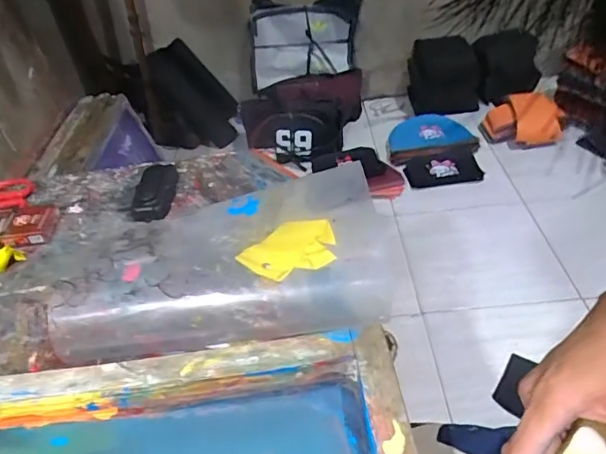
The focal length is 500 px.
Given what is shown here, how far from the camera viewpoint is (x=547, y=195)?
1488 mm

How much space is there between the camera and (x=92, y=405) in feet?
1.451

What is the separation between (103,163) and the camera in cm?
103.0

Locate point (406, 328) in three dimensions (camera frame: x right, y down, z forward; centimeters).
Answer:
(24.8, 24.3, 120.8)

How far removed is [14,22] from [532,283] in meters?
1.338

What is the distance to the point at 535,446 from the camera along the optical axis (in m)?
0.313

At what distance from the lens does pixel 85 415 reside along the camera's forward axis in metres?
0.447

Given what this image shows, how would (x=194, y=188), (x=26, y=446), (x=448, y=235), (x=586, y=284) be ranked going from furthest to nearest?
1. (x=448, y=235)
2. (x=586, y=284)
3. (x=194, y=188)
4. (x=26, y=446)

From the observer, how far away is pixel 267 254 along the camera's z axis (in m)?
0.576

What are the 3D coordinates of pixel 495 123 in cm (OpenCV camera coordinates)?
(62.3, -33.5, 164.0)

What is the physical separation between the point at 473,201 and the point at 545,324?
0.458 metres

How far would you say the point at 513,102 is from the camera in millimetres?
1672

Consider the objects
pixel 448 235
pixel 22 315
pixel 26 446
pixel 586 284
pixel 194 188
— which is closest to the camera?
pixel 26 446

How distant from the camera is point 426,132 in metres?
1.668

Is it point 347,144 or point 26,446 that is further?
point 347,144

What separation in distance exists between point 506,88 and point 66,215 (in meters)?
1.647

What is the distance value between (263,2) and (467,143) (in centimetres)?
80.3

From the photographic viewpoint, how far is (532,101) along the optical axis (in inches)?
67.78

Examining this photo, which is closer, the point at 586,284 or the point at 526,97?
the point at 586,284

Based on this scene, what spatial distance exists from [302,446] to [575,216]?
50.17 inches

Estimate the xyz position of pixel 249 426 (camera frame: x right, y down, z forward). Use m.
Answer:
(-0.046, 0.172, 0.429)

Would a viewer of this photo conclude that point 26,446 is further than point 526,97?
No

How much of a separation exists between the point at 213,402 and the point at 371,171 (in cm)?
118.5
